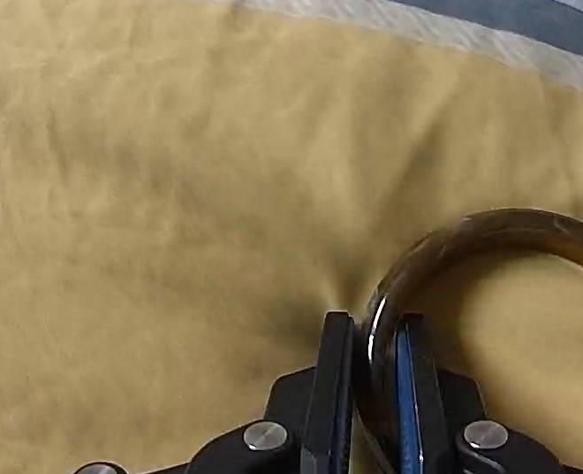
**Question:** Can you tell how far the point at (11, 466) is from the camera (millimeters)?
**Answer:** 99 mm.

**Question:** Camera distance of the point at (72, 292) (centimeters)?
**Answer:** 11.5 cm.

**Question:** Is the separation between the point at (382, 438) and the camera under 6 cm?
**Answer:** No.

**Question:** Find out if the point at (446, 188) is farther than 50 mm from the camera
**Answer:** Yes.

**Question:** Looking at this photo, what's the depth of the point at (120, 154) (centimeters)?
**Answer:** 12.7 cm.

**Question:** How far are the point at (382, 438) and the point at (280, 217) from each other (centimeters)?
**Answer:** 5.2 cm.

